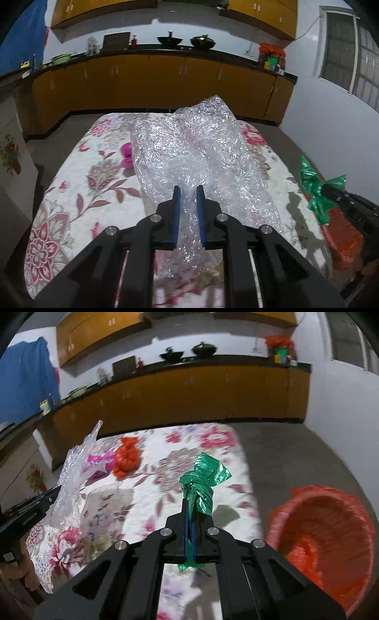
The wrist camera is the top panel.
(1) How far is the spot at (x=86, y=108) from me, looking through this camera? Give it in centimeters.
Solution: 145.5 cm
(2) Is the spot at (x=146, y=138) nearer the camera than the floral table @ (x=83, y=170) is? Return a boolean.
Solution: true
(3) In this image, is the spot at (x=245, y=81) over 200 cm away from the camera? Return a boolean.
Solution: false
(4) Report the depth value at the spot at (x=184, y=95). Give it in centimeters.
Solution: 155.7 cm
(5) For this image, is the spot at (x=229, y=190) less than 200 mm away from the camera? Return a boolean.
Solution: true
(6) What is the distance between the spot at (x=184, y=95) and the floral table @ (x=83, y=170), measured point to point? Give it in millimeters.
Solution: 1507 mm
